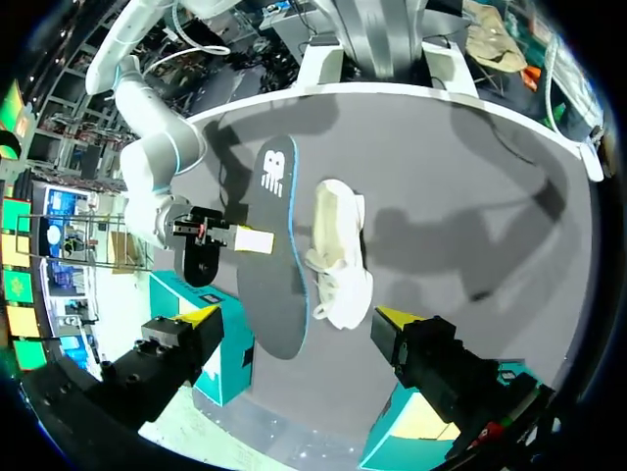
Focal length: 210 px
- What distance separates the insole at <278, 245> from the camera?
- Approx. 8.4 inches
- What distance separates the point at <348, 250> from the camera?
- Approx. 13.3 inches
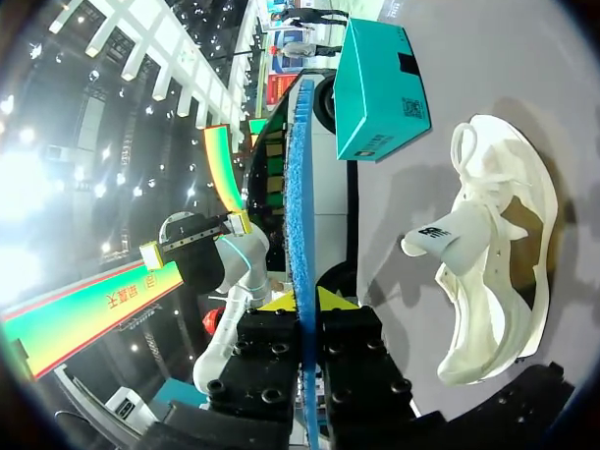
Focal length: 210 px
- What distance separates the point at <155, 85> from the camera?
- Approx. 155.0 inches
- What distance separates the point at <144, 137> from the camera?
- Approx. 162.9 inches
